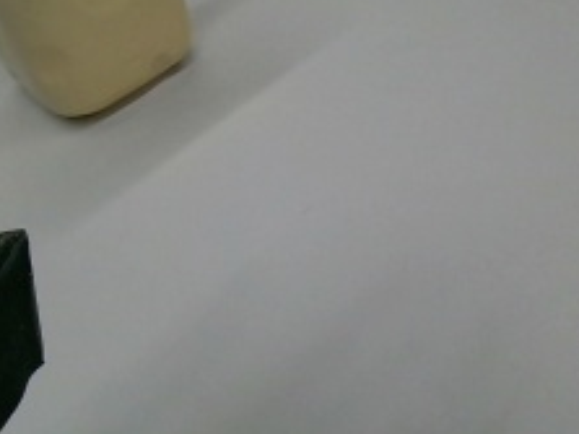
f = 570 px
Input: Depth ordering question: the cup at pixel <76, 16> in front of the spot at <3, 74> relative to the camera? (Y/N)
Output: Y
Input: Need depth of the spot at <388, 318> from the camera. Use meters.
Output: 0.179 meters
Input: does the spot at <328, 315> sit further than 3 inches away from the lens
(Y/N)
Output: Y
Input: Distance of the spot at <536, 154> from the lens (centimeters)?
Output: 21.9 centimeters
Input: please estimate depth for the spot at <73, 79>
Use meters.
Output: 0.248 meters
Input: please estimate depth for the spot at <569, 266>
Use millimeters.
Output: 184 millimeters
